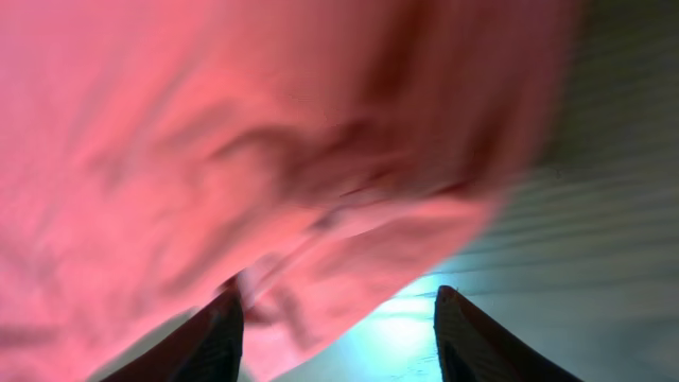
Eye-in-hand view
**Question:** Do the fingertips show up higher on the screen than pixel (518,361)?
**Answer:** Yes.

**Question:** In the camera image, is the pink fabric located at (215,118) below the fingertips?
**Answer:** No.

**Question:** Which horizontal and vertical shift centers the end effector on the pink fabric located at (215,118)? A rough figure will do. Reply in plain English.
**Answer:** The sideways and vertical offset from the gripper's axis to the pink fabric located at (215,118) is 0.06 metres left and 0.03 metres up.

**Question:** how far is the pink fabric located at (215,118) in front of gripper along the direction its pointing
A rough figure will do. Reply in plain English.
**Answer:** The fingertips would draw even with the pink fabric located at (215,118) after a forward move of 0.09 metres.

